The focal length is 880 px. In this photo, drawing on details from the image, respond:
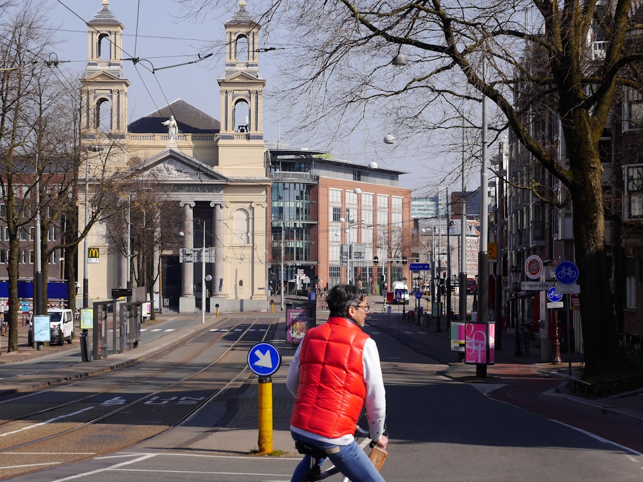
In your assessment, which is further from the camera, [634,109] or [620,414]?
[634,109]

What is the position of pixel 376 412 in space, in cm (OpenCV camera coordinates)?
(34, 106, 541)

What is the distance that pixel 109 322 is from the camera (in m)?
42.5

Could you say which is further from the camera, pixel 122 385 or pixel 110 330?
pixel 110 330

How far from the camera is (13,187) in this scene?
35.4m

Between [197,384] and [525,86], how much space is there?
36.6 ft

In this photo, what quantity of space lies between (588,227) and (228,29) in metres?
49.3

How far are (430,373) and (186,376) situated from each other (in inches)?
289

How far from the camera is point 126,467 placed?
964cm

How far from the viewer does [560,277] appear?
20125 millimetres

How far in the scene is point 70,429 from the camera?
14125 millimetres

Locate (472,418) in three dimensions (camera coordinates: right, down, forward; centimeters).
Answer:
(257, 302, 1491)

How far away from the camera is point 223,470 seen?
9.65 m

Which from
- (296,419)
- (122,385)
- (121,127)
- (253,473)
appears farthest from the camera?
(121,127)

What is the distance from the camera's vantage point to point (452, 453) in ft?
36.0

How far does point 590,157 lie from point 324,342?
14.3 meters

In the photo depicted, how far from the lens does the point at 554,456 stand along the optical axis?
10703 mm

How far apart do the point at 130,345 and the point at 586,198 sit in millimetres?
24516

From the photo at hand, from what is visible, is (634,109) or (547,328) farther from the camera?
(547,328)

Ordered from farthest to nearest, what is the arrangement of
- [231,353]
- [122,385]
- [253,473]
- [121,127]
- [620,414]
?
1. [121,127]
2. [231,353]
3. [122,385]
4. [620,414]
5. [253,473]

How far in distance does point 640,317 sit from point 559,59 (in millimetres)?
16265

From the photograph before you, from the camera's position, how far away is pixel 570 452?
36.1 feet

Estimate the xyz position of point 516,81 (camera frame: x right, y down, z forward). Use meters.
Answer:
(3.75, -3.07, 16.88)
